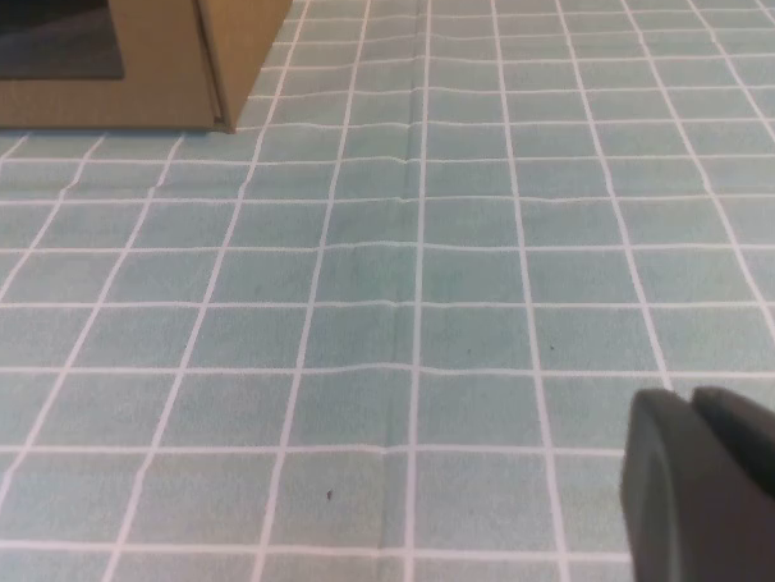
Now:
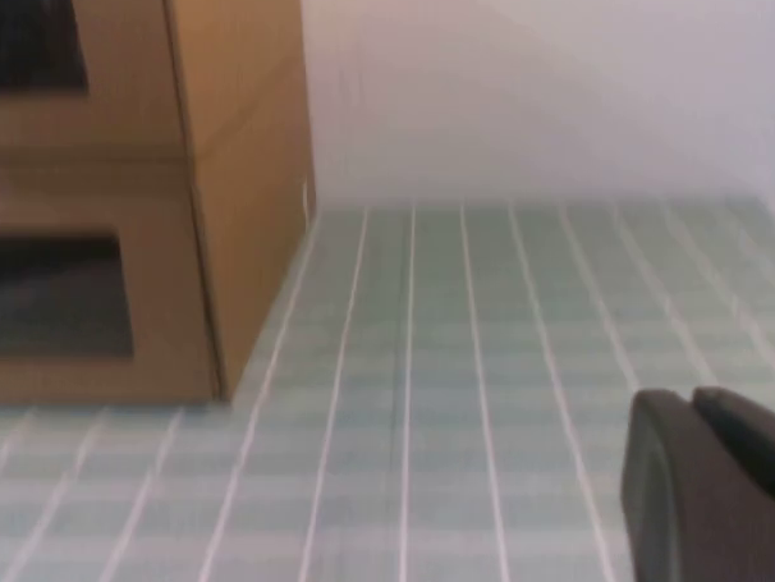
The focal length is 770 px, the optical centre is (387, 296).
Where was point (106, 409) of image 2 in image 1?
[103, 131]
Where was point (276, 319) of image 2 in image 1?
[282, 48]
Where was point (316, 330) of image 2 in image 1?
[325, 61]
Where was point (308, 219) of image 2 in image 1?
out of view
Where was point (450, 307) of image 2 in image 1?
[472, 41]
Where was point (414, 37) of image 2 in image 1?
out of view
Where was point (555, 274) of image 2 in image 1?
[590, 9]
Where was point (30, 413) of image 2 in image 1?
[23, 132]
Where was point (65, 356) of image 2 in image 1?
[55, 68]
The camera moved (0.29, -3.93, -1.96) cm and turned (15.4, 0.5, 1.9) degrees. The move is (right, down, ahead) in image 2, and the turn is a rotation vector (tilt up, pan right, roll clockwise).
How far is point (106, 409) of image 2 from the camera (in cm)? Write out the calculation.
Match in image 1: (103, 131)
Lens distortion: small
Corrected for the turn = (103, 131) rotated by (-15.4, -0.5, -1.9) degrees = (99, 350)
Shift in y = 350 - 409 = -59 px
Pixels from centre = 350 - 296 = 54 px
Depth = (focal length * move down - pixels from centre * move ahead) / shift = (770 * (-3.93) - 54 * (-1.96)) / (-59) = (-3026.1 - (-105.84)) / (-59) = -2920.26 / (-59) = 49.5 cm
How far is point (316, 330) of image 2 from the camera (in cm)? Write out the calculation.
Match in image 1: (325, 61)
Lens distortion: small
Corrected for the turn = (325, 61) rotated by (-15.4, -0.5, -1.9) degrees = (317, 277)
Shift in y = 277 - 330 = -53 px
Pixels from centre = 277 - 296 = -19 px
Depth = (focal length * move down - pixels from centre * move ahead) / shift = (770 * (-3.93) - (-19) * (-1.96)) / (-53) = (-3026.1 - 37.24) / (-53) = -3063.34 / (-53) = 57.8 cm
